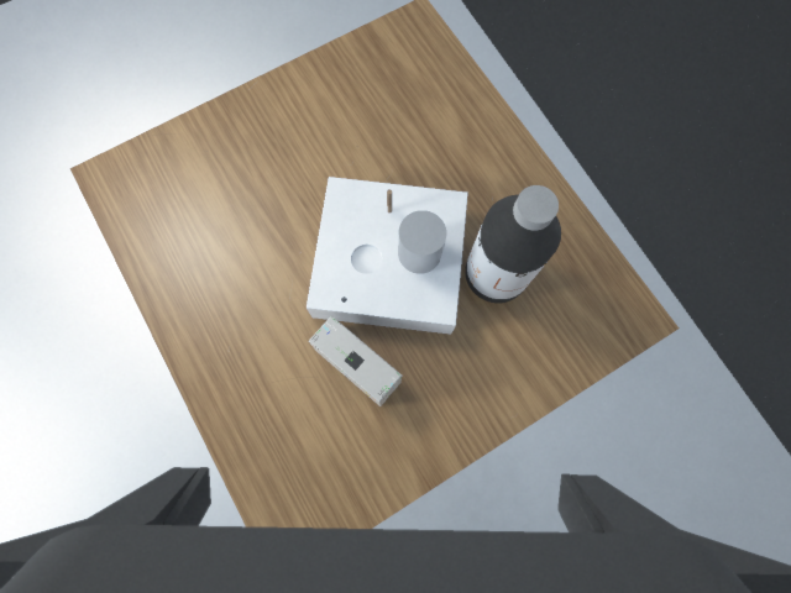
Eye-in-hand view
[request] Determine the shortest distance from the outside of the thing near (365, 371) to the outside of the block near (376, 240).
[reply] 0.3 inches
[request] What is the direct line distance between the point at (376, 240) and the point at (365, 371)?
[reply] 5.0 inches
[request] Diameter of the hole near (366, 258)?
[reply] 1.2 inches
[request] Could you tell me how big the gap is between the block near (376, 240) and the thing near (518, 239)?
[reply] 0.3 inches
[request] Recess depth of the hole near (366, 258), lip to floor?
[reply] 0.2 inches
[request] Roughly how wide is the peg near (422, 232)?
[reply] 1.6 inches
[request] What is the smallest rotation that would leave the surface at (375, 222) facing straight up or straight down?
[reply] 0°
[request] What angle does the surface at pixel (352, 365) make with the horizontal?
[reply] 0°
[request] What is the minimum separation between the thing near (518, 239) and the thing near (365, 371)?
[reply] 4.5 inches
